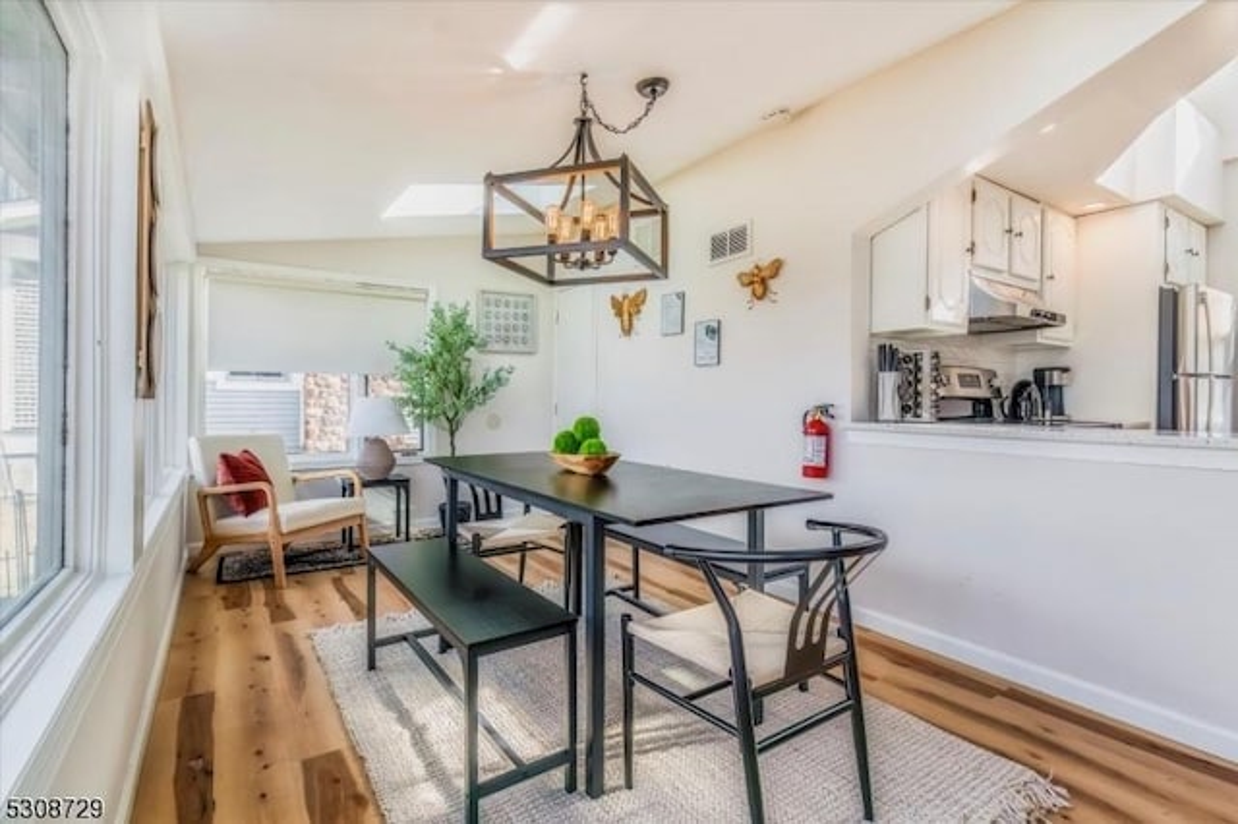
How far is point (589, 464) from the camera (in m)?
2.41
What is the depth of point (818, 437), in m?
3.14
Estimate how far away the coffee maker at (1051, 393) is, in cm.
413.7
